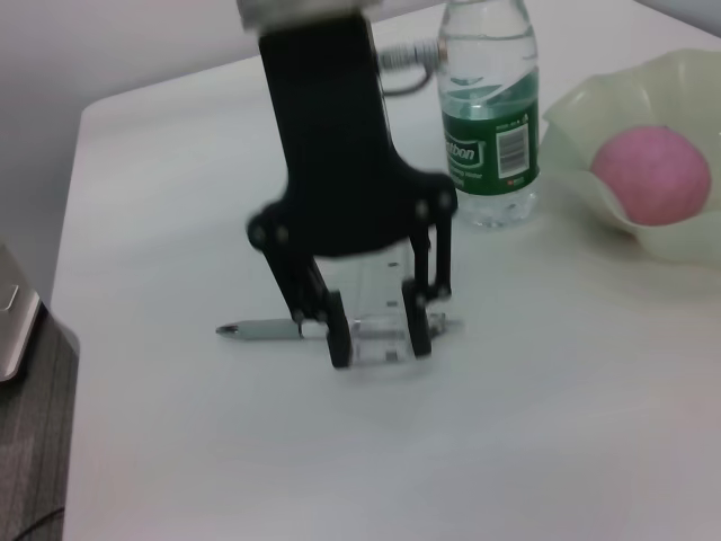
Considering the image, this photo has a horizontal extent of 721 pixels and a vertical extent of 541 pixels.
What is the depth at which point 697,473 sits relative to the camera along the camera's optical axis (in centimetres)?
29.1

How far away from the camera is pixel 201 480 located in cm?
33.5

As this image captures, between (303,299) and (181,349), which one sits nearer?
(303,299)

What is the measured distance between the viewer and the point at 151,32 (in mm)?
755

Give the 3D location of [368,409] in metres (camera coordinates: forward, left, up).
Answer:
(0.351, 0.000, -0.070)

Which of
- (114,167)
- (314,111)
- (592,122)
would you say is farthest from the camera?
(114,167)

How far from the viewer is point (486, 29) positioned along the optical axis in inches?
15.06

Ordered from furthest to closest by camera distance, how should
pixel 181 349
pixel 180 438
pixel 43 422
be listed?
pixel 43 422 > pixel 181 349 > pixel 180 438

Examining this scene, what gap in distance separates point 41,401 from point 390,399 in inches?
53.45

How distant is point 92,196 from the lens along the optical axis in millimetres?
594

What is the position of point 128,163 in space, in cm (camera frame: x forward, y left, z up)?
(63.2, 22.0, 10.0)

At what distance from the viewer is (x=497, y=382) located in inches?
13.76

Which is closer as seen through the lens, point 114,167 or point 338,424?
point 338,424

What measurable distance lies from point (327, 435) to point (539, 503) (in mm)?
107

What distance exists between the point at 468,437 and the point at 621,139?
7.96 inches

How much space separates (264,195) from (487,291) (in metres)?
0.22

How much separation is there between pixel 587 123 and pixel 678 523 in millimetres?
274

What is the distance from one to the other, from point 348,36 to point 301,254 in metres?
0.09

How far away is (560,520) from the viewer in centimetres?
28.6

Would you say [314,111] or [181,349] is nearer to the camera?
[314,111]

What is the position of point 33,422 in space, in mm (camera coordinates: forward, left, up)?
(1444, 702, -313)

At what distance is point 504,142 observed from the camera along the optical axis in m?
0.41

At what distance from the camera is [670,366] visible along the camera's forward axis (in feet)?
1.11
